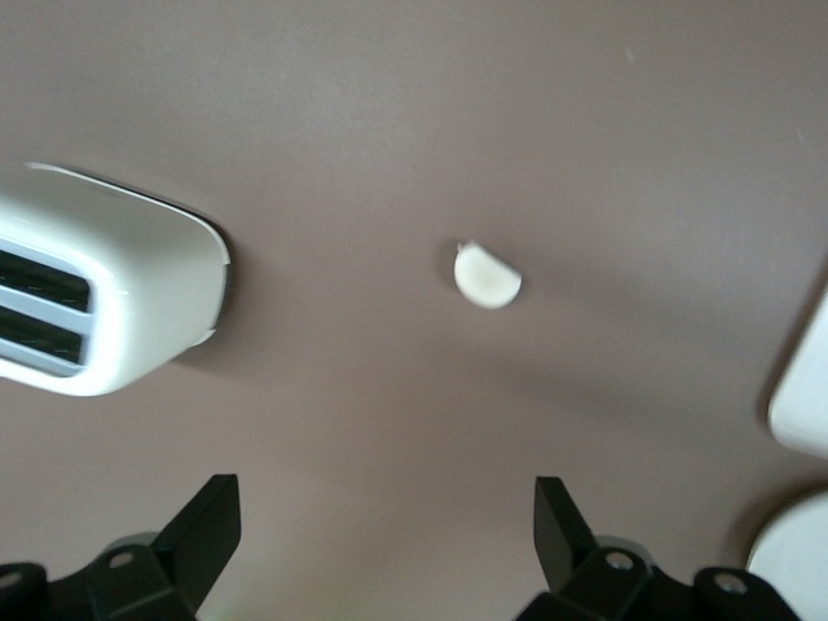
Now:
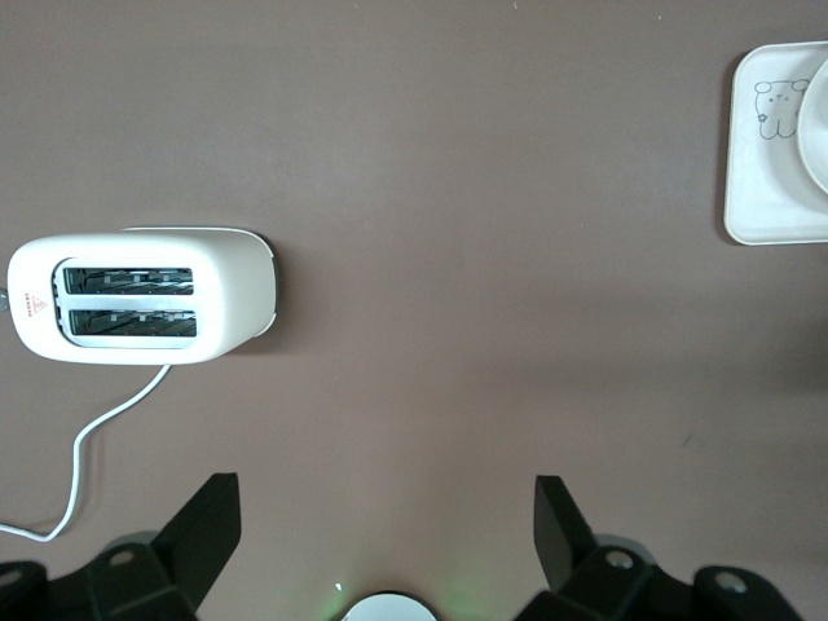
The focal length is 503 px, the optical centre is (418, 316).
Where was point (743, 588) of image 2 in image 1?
on the gripper
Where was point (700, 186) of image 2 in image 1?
[759, 354]
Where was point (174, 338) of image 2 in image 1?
[52, 356]
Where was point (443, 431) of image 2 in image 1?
[368, 515]
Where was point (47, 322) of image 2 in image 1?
out of view
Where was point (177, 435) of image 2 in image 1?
[59, 421]
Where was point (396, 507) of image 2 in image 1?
[290, 574]
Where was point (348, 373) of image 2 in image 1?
[280, 420]
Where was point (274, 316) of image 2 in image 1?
[211, 333]
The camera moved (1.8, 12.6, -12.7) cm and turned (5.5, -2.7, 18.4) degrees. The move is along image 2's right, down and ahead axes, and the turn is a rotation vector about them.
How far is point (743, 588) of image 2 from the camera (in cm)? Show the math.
In image 1: it moves with the camera, so can't triangulate
Depth ≈ 9.3 cm
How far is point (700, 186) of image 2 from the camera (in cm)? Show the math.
In image 1: (759, 354)
Lens distortion: small
Without the rotation = (759, 354) rotated by (-5.5, 2.7, -18.4) degrees = (797, 286)
Shift in y = 286 - 186 = 100 px
Pixels from centre = 286 - 316 = -30 px
Depth = (focal length × move down - pixels from centre × move ahead) / shift = (503 × 12.6 - (-30) × (-12.7)) / 100 = (6337.8 - 381) / 100 = 5956.8 / 100 = 59.6 cm
